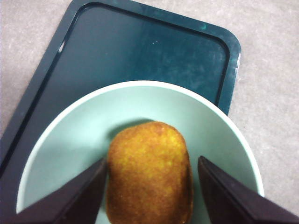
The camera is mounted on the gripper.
### What's the remaining forward stroke to the dark plate near (x=140, y=51)? [m]
0.097 m

### Tell me if the dark plate near (x=140, y=51) is further right than the fingers. Write 1 for yes and 0 for no.
0

### Lateral offset, tool tip to the teal-green bowl near (x=74, y=134)? [m]
left by 0.047 m

### The brown oval fruit near (x=150, y=177): lateral and vertical shift needed to align the TCP? [m]
left by 0.003 m and down by 0.004 m

